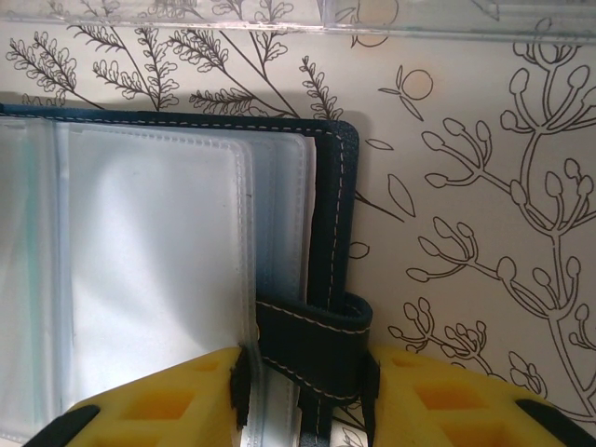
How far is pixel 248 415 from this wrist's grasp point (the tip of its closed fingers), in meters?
0.02

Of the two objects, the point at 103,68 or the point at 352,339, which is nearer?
the point at 352,339

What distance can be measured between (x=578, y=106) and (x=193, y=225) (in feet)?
0.29

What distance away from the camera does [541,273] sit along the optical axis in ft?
0.27

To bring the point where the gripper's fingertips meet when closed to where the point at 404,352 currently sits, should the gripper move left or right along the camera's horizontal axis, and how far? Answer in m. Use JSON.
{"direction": "right", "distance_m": 0.023}

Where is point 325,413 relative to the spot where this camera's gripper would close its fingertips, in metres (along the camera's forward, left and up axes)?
(0.002, -0.005, -0.015)

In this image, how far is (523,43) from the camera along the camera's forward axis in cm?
7.8

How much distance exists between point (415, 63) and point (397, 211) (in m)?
0.03

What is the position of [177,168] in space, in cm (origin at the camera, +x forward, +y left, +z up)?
(8.4, 2.8, 1.3)

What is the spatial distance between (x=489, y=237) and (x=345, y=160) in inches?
1.50

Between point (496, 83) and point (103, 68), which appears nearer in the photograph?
point (496, 83)

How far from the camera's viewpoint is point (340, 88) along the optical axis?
0.09 m

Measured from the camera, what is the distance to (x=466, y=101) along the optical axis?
8.2 cm

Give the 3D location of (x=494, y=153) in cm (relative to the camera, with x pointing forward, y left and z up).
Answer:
(8.2, -4.4, 1.6)

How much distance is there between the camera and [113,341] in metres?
0.10

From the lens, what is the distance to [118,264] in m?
0.09

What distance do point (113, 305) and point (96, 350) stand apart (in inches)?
0.62

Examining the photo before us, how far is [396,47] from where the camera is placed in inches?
3.29

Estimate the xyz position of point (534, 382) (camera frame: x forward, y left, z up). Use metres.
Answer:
(0.085, -0.055, -0.038)

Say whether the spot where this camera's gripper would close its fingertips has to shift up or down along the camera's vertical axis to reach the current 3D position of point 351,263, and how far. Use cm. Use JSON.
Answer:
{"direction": "up", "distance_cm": 2.6}

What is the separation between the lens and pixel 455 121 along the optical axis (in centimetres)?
8.3

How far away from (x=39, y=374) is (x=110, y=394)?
59 mm

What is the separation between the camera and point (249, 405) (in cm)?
9.3
